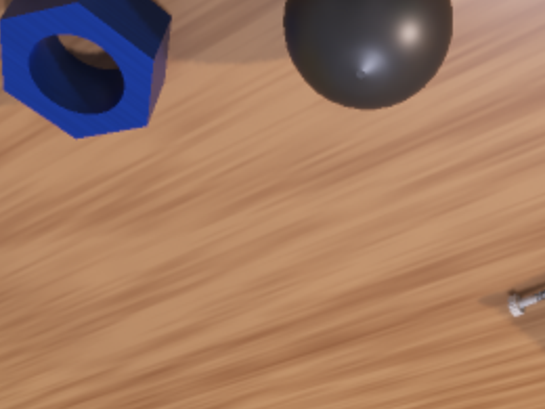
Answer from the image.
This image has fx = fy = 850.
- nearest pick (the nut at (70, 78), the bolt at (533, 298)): the nut
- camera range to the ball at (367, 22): 0.182 m
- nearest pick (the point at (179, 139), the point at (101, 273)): the point at (179, 139)
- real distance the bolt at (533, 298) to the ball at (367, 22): 0.141 m
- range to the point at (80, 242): 0.304 m
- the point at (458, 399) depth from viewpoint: 0.339 m
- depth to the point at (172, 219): 0.289 m
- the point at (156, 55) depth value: 0.220 m
